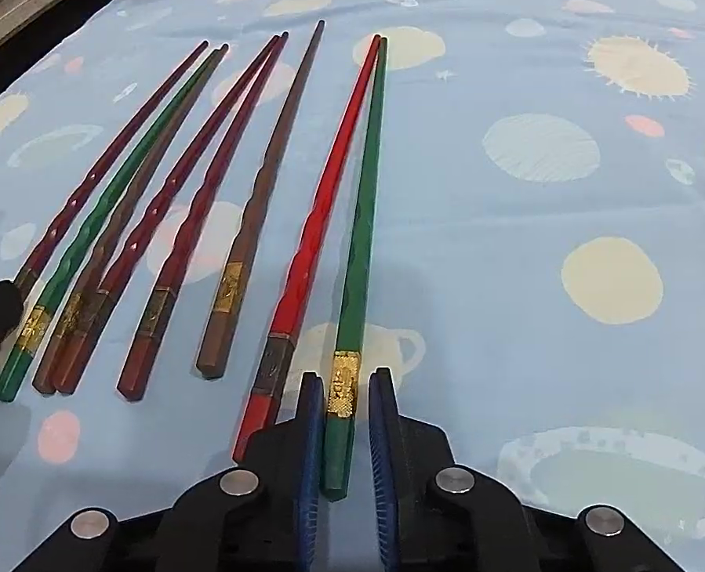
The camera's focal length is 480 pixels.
Which is nearer in depth, pixel (177,160) or pixel (357,489)? Use a full sentence.
Between pixel (177,160) and pixel (357,489), the one closer to the camera is pixel (357,489).

Which is closer: pixel (509,429), pixel (260,441)? Use a full sentence.
Checking pixel (509,429) against pixel (260,441), the one with less depth is pixel (260,441).

Tell me the distance from the viewpoint to pixel (426,280). Tell me briefly.
Looking through the camera, pixel (426,280) is about 15.2 cm away.

What's the distance to pixel (266,384) from the camera position? Tell me briefly.
The image puts pixel (266,384) at a depth of 13.4 cm.

What's the camera depth reading for pixel (174,221)? Use a full sentence.
Seen from the camera, pixel (174,221) lies at a depth of 18.6 cm.

